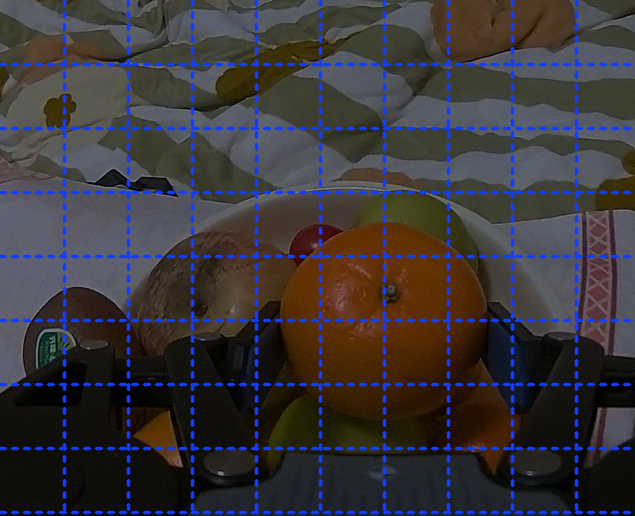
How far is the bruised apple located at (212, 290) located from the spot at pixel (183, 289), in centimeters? approximately 1.4 centimetres
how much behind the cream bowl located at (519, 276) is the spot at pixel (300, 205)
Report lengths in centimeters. approximately 5.2 centimetres
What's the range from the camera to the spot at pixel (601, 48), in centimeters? approximately 59.4 centimetres
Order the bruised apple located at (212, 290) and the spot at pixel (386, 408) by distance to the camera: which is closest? the spot at pixel (386, 408)
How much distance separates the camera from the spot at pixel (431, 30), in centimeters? approximately 64.8 centimetres
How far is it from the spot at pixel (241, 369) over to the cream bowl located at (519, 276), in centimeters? approximately 13.6 centimetres
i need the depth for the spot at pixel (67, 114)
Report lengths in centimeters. approximately 77.5 centimetres
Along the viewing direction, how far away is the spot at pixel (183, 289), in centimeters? approximately 19.1 centimetres
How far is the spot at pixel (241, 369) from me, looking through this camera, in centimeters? approximately 10.3 centimetres
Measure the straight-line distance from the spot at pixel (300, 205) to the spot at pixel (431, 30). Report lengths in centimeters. approximately 51.4 centimetres
